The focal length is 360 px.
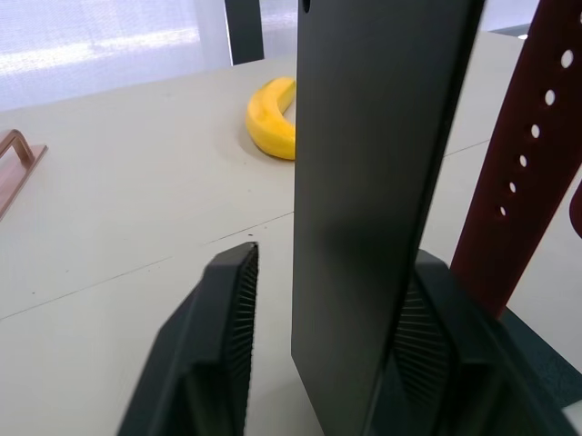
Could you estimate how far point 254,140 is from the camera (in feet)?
1.085

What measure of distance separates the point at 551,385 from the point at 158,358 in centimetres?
16.9

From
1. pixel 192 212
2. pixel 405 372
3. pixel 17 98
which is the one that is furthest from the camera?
pixel 17 98

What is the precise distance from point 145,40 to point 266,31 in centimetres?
23.4

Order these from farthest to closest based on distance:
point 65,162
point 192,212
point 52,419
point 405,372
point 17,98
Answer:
point 17,98 → point 65,162 → point 192,212 → point 52,419 → point 405,372

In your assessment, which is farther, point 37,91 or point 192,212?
point 37,91

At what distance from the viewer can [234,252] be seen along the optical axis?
0.086 metres

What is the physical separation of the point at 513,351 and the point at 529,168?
4.3 centimetres

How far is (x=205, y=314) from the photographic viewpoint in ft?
0.210

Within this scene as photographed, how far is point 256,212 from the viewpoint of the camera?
10.40 inches

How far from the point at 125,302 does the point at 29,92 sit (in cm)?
56.7

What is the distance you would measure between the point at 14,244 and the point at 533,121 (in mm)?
306

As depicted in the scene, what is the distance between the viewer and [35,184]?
31.6cm

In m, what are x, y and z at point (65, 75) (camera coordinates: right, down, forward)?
(-0.376, -0.241, 0.596)

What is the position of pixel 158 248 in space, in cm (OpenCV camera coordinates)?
(-8.7, 2.0, 23.9)

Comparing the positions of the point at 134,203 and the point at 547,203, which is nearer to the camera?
the point at 547,203

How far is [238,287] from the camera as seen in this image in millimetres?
70

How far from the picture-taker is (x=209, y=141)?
36.2cm

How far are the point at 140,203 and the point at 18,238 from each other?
0.283 ft

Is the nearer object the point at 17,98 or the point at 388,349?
the point at 388,349

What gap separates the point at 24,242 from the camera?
0.252m

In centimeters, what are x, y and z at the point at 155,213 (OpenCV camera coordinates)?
(-10.1, -0.4, 27.1)

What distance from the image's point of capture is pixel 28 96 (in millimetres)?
586
